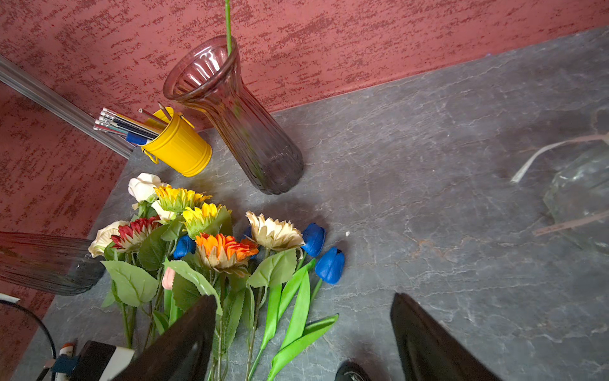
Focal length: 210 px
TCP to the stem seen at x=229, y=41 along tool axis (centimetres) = 20
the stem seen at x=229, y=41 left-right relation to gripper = left
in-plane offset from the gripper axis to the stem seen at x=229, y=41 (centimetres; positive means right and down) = (-8, -11)
